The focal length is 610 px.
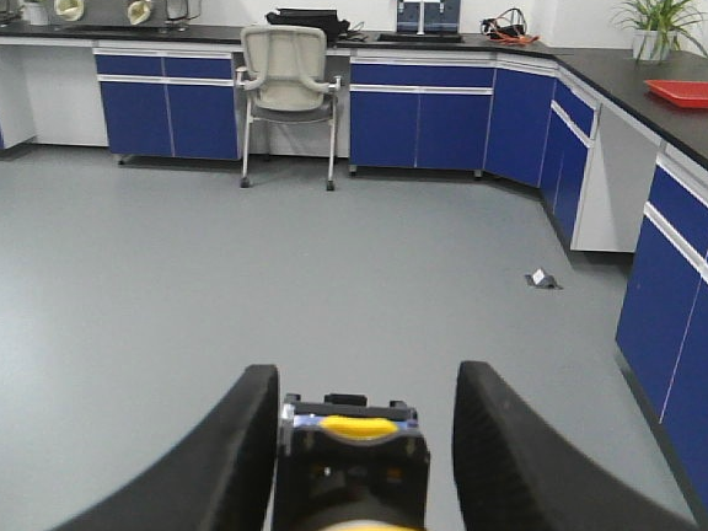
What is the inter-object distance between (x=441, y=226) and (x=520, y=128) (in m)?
0.78

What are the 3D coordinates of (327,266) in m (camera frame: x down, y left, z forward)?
(0.003, 0.111, 2.539)

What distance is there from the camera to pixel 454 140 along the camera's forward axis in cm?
346.7

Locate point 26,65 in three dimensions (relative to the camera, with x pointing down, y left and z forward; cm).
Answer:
(-124.4, 203.3, 382.7)

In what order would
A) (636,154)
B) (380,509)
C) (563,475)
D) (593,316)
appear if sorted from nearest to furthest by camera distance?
(563,475) < (380,509) < (593,316) < (636,154)

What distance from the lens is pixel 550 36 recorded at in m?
3.24

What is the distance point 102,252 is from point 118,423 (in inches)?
47.02

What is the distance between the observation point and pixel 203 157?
12.068 ft

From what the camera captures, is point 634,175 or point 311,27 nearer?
point 634,175

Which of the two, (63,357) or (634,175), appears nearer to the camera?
(63,357)

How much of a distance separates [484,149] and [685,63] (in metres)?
1.10

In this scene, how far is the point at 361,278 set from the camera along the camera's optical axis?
2.44m

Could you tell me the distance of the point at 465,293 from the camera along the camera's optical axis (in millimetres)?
2327

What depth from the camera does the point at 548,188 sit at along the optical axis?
9.846 ft

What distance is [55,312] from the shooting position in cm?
220.1

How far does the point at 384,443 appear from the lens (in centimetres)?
10.9

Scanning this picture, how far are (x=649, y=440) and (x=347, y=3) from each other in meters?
3.22

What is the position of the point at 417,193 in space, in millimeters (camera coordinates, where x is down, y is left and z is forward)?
(-400, -351, 3357)

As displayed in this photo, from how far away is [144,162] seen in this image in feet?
12.71

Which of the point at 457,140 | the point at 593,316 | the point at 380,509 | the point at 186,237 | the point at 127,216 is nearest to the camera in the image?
the point at 380,509

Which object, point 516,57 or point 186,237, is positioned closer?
point 186,237

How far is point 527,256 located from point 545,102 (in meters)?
0.92

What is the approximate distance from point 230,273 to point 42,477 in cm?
112.1
